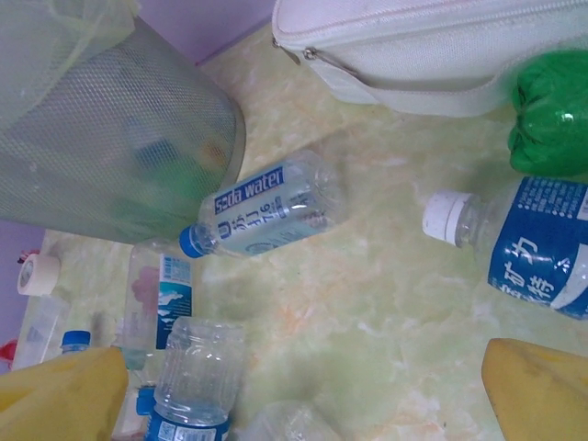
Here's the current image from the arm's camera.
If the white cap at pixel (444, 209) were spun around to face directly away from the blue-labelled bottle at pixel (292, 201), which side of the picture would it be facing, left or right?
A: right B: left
A
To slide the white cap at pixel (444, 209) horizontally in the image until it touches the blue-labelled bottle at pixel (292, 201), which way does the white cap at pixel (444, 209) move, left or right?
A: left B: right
A
